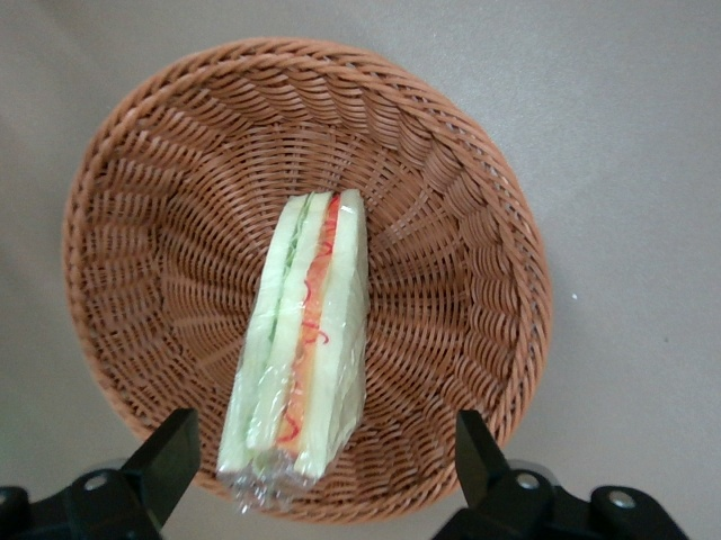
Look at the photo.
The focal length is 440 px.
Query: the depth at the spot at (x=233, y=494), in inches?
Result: Close to 7.7 in.
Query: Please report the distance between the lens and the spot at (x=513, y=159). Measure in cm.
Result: About 25.7 cm from the camera.
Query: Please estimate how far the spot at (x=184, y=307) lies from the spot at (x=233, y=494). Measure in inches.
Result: Somewhere around 6.1 in.
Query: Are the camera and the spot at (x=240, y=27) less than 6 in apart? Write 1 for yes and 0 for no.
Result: 0
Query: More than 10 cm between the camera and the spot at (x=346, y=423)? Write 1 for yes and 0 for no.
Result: 1
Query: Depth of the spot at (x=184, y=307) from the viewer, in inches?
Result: 12.3 in or so.
